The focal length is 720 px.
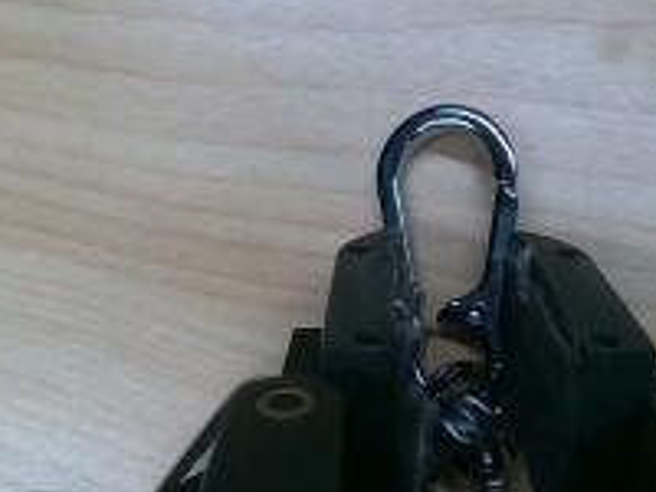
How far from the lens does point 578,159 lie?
0.110 metres

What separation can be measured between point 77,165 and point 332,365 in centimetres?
6.9

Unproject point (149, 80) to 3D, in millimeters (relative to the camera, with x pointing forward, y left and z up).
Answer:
(123, 29, 27)

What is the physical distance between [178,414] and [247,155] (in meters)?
0.043

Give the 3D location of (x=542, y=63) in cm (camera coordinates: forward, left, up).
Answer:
(11.3, -3.5, 2.9)

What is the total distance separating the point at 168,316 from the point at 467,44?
0.065 meters

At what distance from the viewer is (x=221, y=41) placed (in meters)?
0.122

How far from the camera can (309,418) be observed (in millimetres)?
69

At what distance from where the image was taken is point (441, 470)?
0.285ft

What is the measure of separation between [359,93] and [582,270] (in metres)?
0.051

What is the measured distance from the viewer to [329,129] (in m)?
0.117

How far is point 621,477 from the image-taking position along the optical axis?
7.1 centimetres

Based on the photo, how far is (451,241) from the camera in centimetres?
10.5

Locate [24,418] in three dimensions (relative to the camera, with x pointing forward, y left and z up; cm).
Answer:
(11.8, 4.8, -2.8)

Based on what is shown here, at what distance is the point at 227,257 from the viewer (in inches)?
4.59

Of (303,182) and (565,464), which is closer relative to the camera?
(565,464)

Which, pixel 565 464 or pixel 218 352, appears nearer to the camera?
pixel 565 464

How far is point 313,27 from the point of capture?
11.9 centimetres

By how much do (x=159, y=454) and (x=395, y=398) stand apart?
2.17 inches

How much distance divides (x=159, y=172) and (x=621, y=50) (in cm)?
7.7
